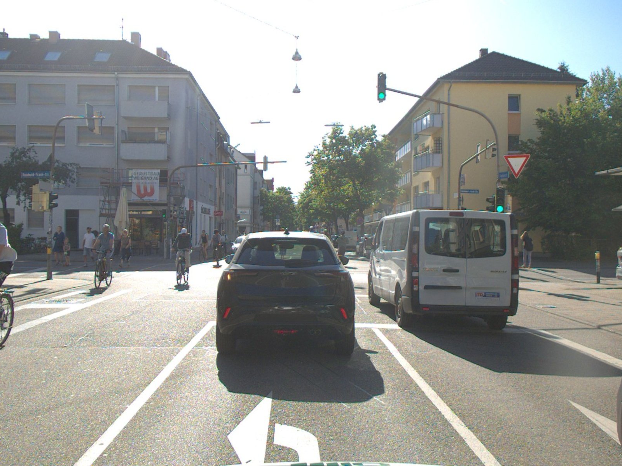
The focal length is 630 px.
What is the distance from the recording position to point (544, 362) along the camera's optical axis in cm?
791

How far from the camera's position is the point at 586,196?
137 feet

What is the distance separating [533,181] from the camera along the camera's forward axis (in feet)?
129

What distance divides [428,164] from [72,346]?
130 ft

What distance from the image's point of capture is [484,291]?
10059mm

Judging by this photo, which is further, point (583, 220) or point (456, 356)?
point (583, 220)

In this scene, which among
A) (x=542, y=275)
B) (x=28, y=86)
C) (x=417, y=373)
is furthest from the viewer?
(x=28, y=86)

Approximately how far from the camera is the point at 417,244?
10075mm

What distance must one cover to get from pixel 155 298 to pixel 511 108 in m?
39.8

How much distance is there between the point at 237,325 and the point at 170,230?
3101 centimetres

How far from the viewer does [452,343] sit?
365 inches

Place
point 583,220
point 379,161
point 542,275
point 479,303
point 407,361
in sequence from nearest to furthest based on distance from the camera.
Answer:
point 407,361 → point 479,303 → point 542,275 → point 583,220 → point 379,161

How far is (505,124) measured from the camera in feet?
148

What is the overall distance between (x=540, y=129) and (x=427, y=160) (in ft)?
27.1

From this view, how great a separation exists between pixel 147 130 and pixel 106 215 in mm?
6773

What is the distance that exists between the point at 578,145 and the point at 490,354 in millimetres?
34518

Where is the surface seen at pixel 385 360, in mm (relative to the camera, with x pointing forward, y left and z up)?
(7572, -891, -1469)

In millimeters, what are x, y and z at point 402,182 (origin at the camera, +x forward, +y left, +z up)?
(62456, -9134, 4773)

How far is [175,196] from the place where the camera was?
3763cm

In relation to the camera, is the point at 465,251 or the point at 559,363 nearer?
the point at 559,363

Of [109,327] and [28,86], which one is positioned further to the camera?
[28,86]

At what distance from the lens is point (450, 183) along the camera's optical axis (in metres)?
45.2

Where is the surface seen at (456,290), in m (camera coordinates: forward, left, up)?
(9.96, -2.31, -0.87)
